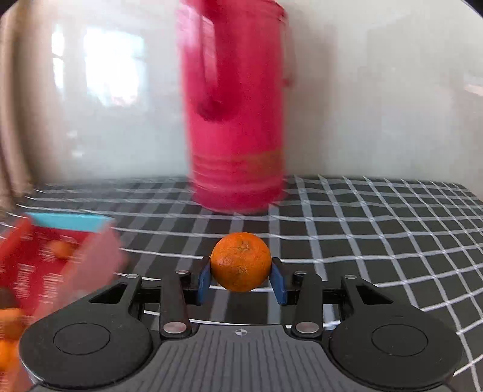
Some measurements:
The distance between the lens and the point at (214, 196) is 0.301 m.
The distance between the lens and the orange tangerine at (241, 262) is 0.111 m.
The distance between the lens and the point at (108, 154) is 0.436 m.
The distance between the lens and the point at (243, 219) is 0.281 m.
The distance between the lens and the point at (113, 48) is 0.321 m.
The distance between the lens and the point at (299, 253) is 0.222 m.
